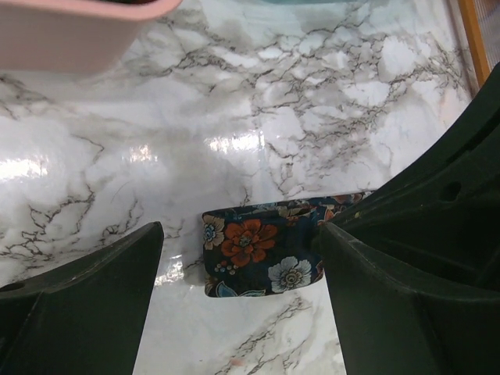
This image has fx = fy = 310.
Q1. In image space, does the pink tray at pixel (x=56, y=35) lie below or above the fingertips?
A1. Above.

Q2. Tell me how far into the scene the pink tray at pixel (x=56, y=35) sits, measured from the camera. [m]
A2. About 0.115 m.

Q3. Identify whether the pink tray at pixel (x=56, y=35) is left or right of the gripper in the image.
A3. Left.

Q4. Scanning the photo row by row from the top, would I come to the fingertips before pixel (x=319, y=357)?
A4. Yes.

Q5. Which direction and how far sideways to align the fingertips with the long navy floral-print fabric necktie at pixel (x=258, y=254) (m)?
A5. 0.010 m to the right.

